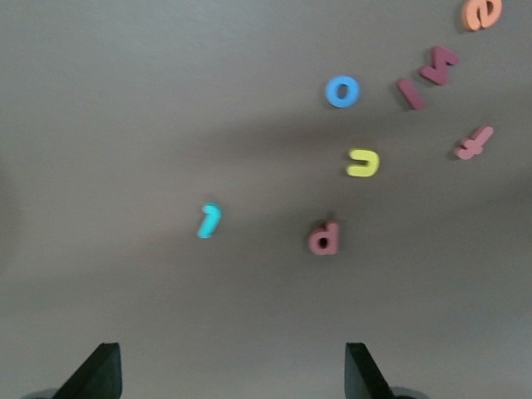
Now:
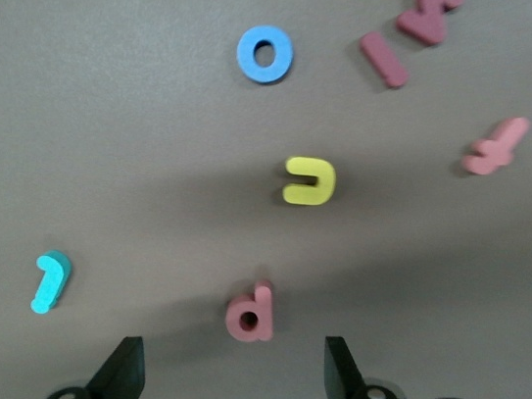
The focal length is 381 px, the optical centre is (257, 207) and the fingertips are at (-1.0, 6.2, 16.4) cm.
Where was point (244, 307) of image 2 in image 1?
[320, 235]
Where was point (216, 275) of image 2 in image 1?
[303, 217]
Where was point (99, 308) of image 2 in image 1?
[236, 235]
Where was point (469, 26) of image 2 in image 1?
[462, 73]
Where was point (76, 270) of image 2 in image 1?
[225, 213]
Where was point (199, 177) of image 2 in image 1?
[298, 160]
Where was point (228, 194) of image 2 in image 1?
[314, 169]
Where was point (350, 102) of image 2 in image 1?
[389, 117]
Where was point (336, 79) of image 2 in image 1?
[382, 104]
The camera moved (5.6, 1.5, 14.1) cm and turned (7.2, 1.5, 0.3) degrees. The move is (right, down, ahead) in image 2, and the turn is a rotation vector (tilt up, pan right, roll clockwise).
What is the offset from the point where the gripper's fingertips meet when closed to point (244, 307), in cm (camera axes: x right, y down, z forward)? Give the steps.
Same point in image 1: (320, 235)
Lens distortion: small
Corrected for the turn = (320, 235) rotated by (-7.2, -1.5, -0.3) degrees = (311, 283)
Parallax in x = 311 - 244 = 67 px
Pixels from centre = 311 - 257 = 54 px
Depth = (focal length * move right - pixels from centre * move ahead) / parallax = (381 * 5.6 - 54 * 14.1) / 67 = (2133.6 - 761.4) / 67 = 1372.2 / 67 = 20.5 cm
Right of the camera = (x - centre x) * depth / focal length = (244 - 257) * 20.5 / 381 = -0.7 cm
Down from the camera = (y - centre y) * depth / focal length = (307 - 207) * 20.5 / 381 = 5.4 cm
From the fingertips = (right, down, depth) - fingertips = (-0.7, 5.4, 20.5) - (-1.0, 6.2, 16.4) = (0.3, -0.8, 4.1) cm
Would closing now pinch that exact spot? no
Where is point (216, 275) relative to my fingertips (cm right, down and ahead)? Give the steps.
Same point in image 1: (303, 217)
Lens distortion: small
Corrected for the turn = (303, 217) rotated by (-7.2, -1.5, -0.3) degrees = (294, 265)
Parallax in x = 294 - 216 = 78 px
Pixels from centre = 294 - 257 = 37 px
Depth = (focal length * move right - pixels from centre * move ahead) / parallax = (381 * 5.6 - 37 * 14.1) / 78 = (2133.6 - 521.7) / 78 = 1611.9 / 78 = 20.7 cm
Right of the camera = (x - centre x) * depth / focal length = (216 - 257) * 20.7 / 381 = -2.2 cm
Down from the camera = (y - centre y) * depth / focal length = (275 - 207) * 20.7 / 381 = 3.7 cm
From the fingertips = (right, down, depth) - fingertips = (-2.2, 3.7, 20.7) - (-1.0, 6.2, 16.4) = (-1.2, -2.5, 4.3) cm
Would closing now pinch that exact spot? no
